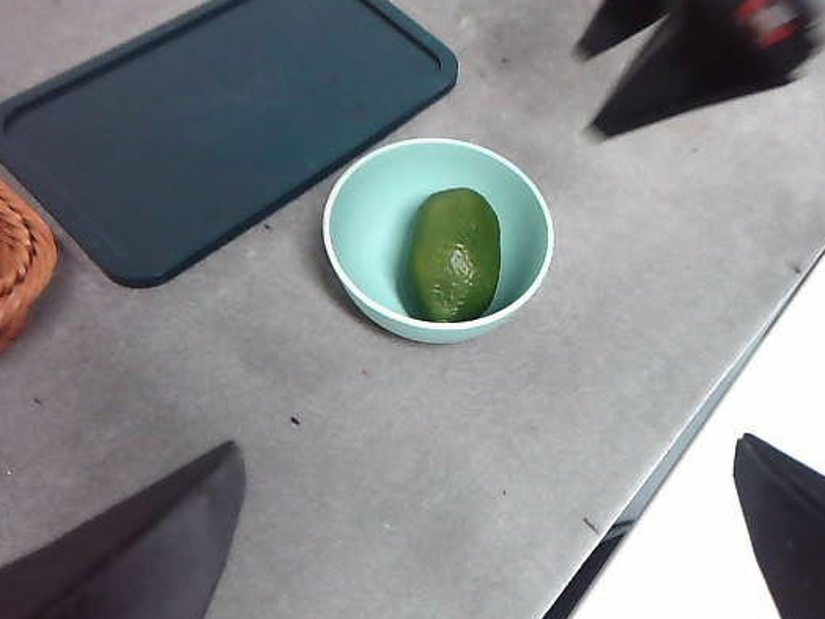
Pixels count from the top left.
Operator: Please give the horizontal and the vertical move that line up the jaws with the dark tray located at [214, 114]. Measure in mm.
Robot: 178mm to the left and 13mm up to line up with the dark tray located at [214, 114].
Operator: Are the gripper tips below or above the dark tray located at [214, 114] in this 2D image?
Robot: The gripper tips appear below the dark tray located at [214, 114] in the 2D image.
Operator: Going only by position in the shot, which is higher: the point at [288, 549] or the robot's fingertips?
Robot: The robot's fingertips are higher in the shot.
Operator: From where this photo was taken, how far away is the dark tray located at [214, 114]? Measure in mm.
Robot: 459mm.
